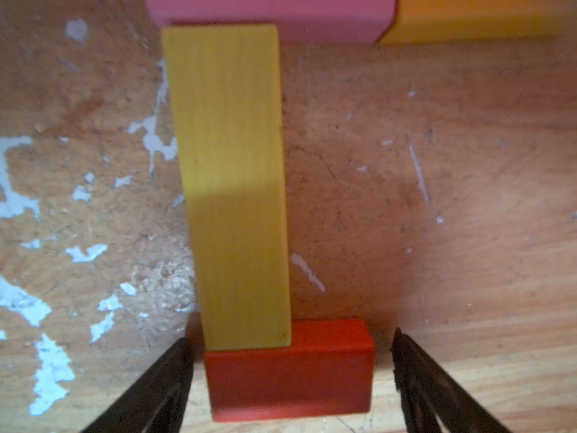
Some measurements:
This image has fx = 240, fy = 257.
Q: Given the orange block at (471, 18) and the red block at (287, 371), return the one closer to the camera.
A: I'd say the orange block.
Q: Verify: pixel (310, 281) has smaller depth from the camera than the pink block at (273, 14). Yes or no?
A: No
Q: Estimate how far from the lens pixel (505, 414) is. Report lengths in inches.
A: Depth: 4.5 in.
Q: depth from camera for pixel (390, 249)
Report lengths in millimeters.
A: Somewhere near 93 mm.
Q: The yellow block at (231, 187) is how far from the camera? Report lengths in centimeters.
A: The depth is 7.2 cm.
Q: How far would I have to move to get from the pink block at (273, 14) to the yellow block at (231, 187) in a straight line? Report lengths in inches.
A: Best guess: 1.7 in.
